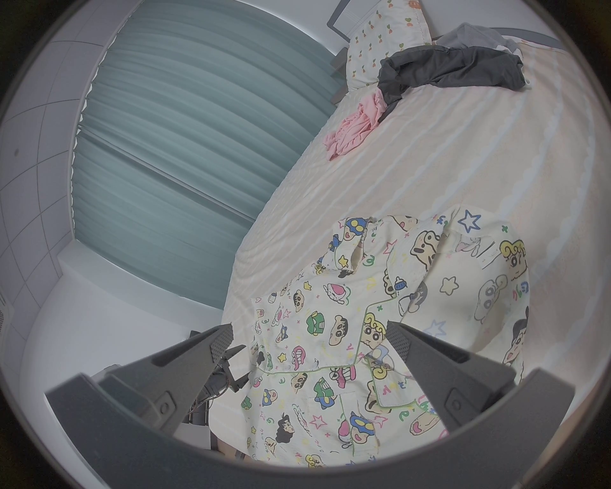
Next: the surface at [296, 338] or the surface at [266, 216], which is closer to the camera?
the surface at [296, 338]
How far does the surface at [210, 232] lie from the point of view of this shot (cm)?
161.1 centimetres
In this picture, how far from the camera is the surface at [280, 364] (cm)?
30.7 centimetres
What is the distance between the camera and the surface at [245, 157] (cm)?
128.4 centimetres
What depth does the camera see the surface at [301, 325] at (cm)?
33.3 centimetres
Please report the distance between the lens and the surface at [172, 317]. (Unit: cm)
178.1 centimetres
